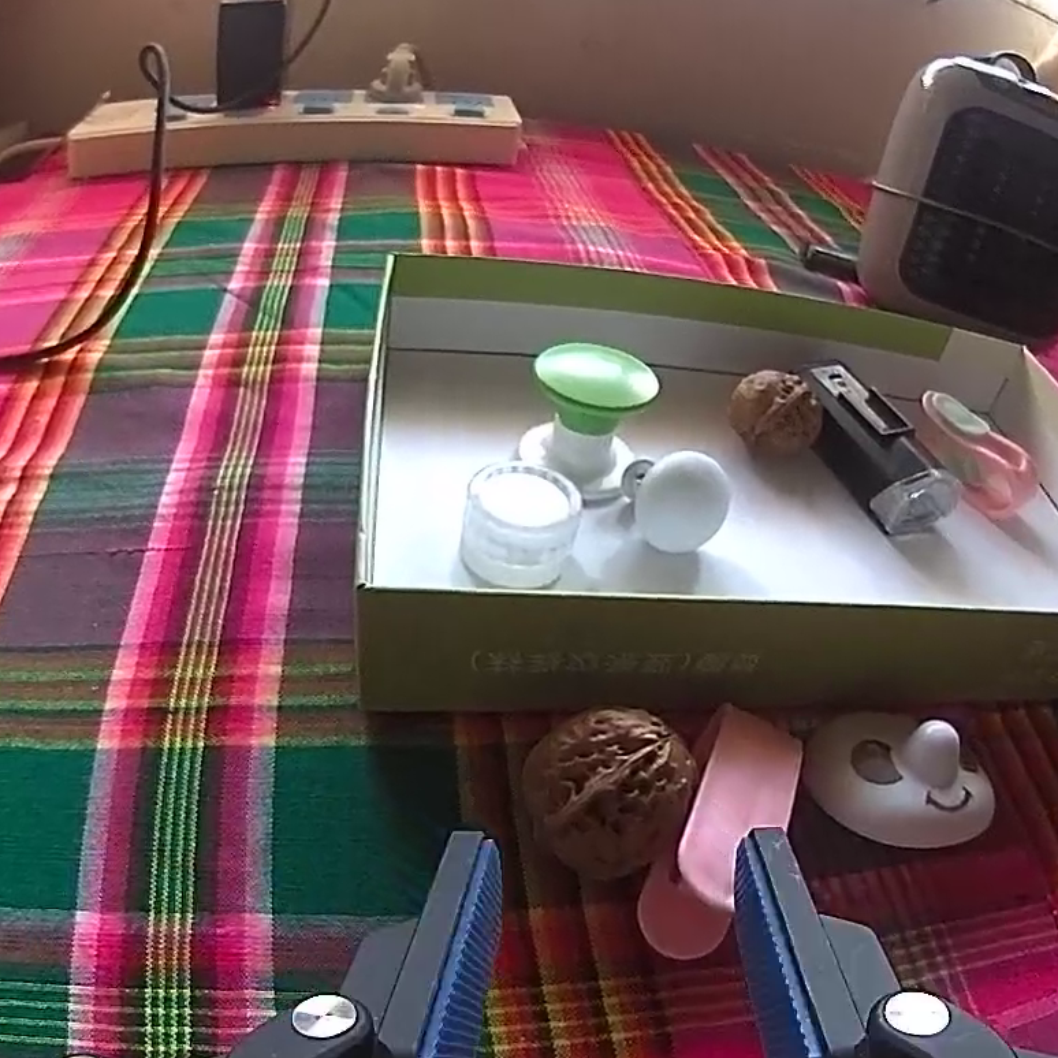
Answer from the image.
Q: Tell me whether the beige power strip is left or right of the walnut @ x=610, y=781 in the image.
A: left
Q: Tell me whether the walnut has to head closer to the camera or farther from the camera to reach the beige power strip.
A: farther
Q: With the walnut as the fixed target, is the beige power strip moved down or up in the image?
A: down
Q: Is the walnut too wide to grasp if the fingers open to 1 centimeter? Return a boolean.
A: True
